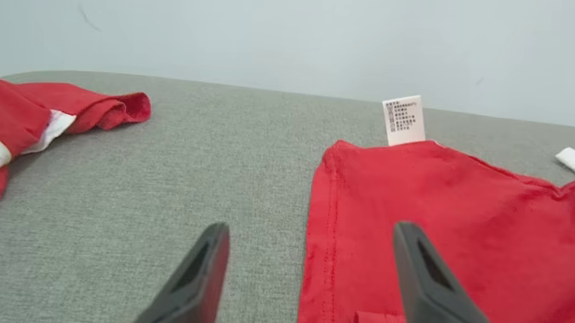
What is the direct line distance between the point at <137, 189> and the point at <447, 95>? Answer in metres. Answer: 0.493
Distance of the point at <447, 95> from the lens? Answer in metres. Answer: 0.607
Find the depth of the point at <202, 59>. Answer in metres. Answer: 0.589
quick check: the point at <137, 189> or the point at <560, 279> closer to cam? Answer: point at <560, 279>
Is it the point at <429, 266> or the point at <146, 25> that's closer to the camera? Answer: point at <429, 266>
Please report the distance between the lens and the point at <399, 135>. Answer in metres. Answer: 0.274
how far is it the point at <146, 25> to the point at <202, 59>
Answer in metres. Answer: 0.082
